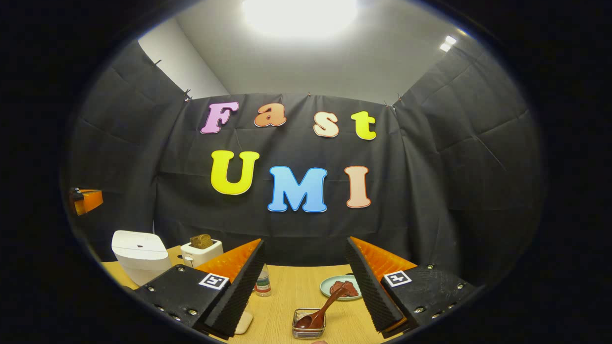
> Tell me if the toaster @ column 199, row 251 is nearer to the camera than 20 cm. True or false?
false
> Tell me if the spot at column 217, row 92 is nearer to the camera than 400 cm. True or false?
true
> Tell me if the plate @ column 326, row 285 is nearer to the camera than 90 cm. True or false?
true
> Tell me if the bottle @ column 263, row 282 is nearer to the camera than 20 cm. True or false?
false
